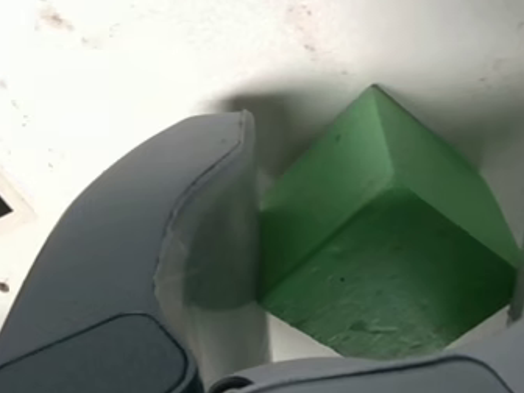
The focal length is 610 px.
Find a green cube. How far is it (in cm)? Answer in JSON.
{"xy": [392, 253], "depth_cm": 10.9}
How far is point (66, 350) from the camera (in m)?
0.07
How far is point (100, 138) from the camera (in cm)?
15.8
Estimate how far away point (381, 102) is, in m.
0.14
